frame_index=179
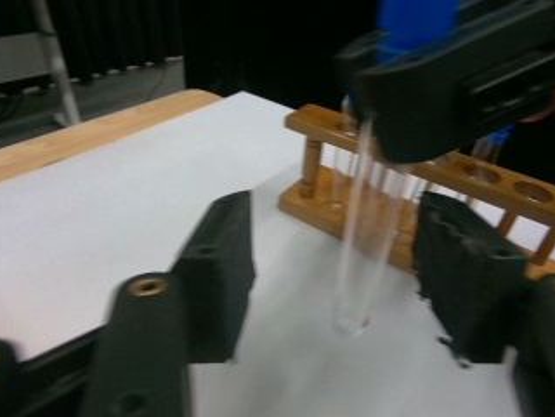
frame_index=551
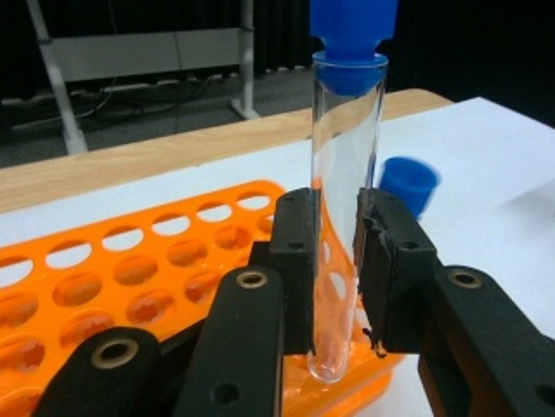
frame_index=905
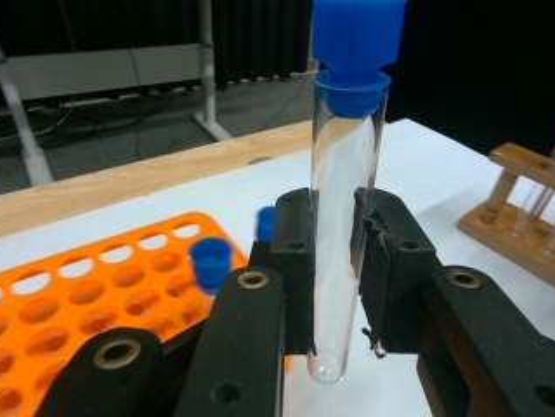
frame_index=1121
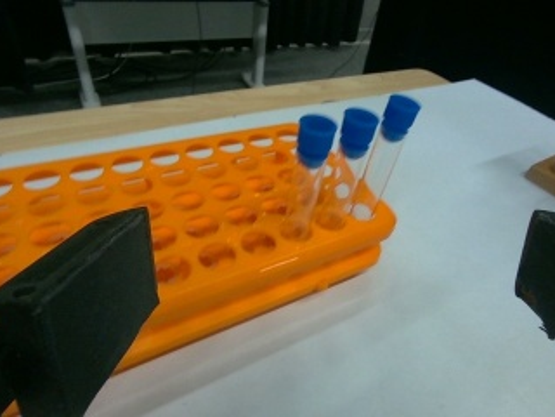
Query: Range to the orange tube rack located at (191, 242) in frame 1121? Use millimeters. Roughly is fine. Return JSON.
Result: {"value_mm": 191}
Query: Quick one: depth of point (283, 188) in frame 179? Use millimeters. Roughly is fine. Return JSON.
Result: {"value_mm": 349}
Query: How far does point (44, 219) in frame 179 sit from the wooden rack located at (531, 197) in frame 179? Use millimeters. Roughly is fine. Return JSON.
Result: {"value_mm": 342}
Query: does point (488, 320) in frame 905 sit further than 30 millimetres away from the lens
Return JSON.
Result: {"value": true}
